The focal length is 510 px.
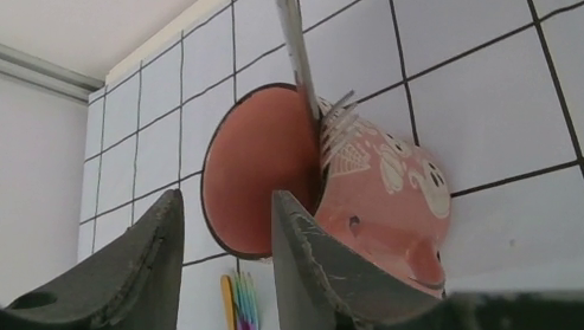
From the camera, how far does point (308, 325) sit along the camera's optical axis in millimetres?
75

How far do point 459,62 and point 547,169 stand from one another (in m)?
0.085

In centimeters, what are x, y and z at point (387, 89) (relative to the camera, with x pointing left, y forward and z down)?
(-6.4, 35.2, -5.2)

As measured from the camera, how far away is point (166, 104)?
54.4cm

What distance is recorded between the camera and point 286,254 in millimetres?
103

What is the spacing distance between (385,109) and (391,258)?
12.5cm

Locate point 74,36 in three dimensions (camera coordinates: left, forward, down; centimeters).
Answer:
(27.1, 59.7, -16.0)

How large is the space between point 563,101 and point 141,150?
0.415 meters

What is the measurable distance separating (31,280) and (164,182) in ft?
0.752

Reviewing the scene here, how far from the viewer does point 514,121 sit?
0.291m

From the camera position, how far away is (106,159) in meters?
0.612

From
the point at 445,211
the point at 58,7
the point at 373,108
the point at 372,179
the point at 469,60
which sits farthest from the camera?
the point at 58,7

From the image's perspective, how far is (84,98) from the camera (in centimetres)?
69.5

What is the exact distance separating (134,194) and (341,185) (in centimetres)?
37.6

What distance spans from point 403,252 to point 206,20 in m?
0.361

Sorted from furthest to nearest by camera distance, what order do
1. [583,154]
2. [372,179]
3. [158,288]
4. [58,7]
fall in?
[58,7]
[583,154]
[372,179]
[158,288]

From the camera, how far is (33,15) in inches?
21.97

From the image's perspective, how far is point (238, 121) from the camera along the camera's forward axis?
271mm

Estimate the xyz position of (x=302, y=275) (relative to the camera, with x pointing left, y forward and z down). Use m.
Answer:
(-0.001, 0.087, 0.018)

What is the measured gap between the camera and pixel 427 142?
12.74 inches

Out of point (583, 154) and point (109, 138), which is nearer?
point (583, 154)

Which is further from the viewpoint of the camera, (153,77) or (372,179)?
(153,77)

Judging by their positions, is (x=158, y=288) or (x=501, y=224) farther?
(x=501, y=224)
